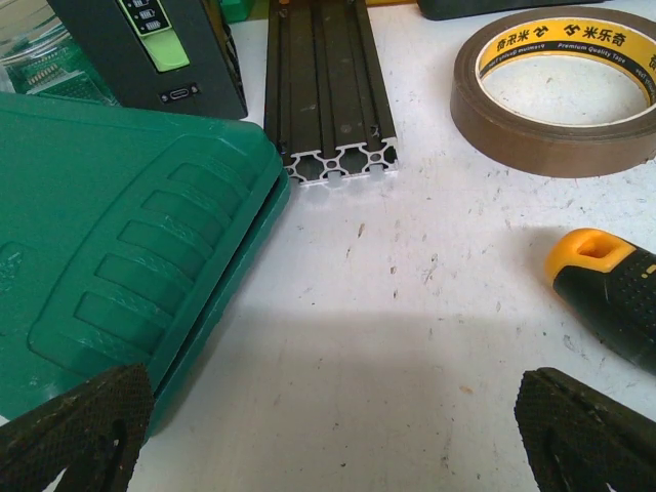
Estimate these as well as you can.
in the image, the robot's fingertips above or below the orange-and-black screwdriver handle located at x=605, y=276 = below
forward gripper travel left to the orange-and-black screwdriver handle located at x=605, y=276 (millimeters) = 31
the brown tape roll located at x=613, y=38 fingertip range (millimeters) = 212
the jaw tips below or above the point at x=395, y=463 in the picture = above
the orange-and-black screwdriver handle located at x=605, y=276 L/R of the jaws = right
